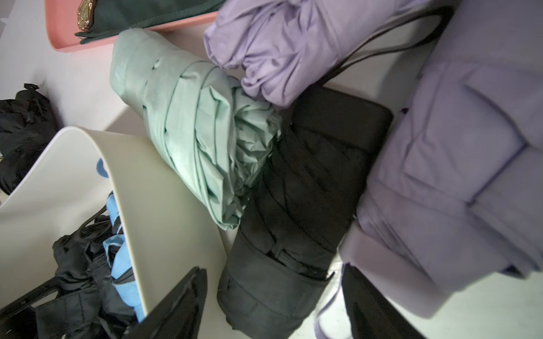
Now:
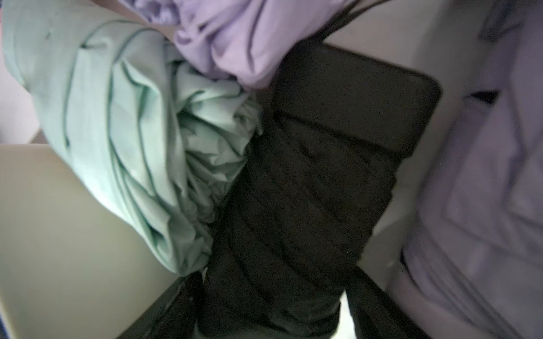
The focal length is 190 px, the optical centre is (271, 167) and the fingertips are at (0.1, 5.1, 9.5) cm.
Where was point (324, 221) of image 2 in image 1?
[317, 188]
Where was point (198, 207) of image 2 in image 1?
[237, 179]
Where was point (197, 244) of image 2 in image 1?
[232, 207]
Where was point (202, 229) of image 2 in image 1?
[235, 198]
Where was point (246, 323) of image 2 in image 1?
[259, 255]
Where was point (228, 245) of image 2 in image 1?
[253, 207]
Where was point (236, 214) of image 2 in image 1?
[260, 186]
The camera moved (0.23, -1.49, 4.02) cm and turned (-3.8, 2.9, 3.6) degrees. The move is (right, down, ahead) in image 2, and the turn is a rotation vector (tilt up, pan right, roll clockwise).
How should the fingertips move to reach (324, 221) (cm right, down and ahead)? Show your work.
Same point in image 1: (317, 188)
Lens distortion: small
Corrected for the turn = (317, 188) rotated by (3.8, -2.9, -3.6) degrees = (308, 173)
Shift in y = 173 - 221 = -48 px
Pixels from centre = 173 - 167 = 6 px
Depth = (focal length × move down - pixels from centre × move ahead) / shift = (190 × (-1.49) - 6 × 4.02) / (-48) = (-283.1 - 24.12) / (-48) = -307.22 / (-48) = 6.4 cm
Right of the camera = (x - centre x) × depth / focal length = (324 - 271) × 6.4 / 190 = 1.8 cm
Down from the camera = (y - centre y) × depth / focal length = (221 - 167) × 6.4 / 190 = 1.8 cm
Offset = (right, down, depth) - fingertips = (1.8, 1.8, 6.4) - (0.1, 5.1, 9.5) = (1.7, -3.3, -3.1) cm
Between the fingers? no
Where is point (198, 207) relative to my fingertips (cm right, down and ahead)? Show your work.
Same point in image 1: (237, 179)
Lens distortion: small
Corrected for the turn = (237, 179) rotated by (3.8, -2.9, -3.6) degrees = (228, 169)
Shift in y = 169 - 207 = -38 px
Pixels from centre = 169 - 167 = 2 px
Depth = (focal length × move down - pixels from centre × move ahead) / shift = (190 × (-1.49) - 2 × 4.02) / (-38) = (-283.1 - 8.04) / (-38) = -291.14 / (-38) = 7.7 cm
Right of the camera = (x - centre x) × depth / focal length = (198 - 271) × 7.7 / 190 = -3.0 cm
Down from the camera = (y - centre y) × depth / focal length = (207 - 167) × 7.7 / 190 = 1.6 cm
Offset = (right, down, depth) - fingertips = (-3.0, 1.6, 7.7) - (0.1, 5.1, 9.5) = (-3.1, -3.5, -1.8) cm
Between the fingers? no
